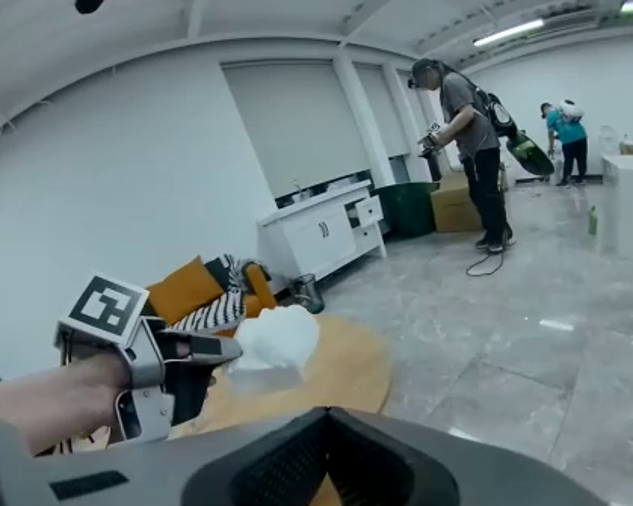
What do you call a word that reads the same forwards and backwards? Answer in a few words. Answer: A palindrome
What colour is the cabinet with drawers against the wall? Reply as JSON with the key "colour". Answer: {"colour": "white"}
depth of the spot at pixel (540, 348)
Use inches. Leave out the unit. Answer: 23.6
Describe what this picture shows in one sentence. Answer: A wide-angle view from a hand-held gripper shows a bright room with a white cabinet, a round wooden-looking surface, an orange seat with cushions, and two people standing further back wearing backpacks.
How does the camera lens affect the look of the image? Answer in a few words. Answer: Wide-angle, with curved distortion
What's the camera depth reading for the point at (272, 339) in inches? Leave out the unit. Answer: 10.1
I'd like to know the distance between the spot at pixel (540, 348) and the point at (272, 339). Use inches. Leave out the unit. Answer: 39.7
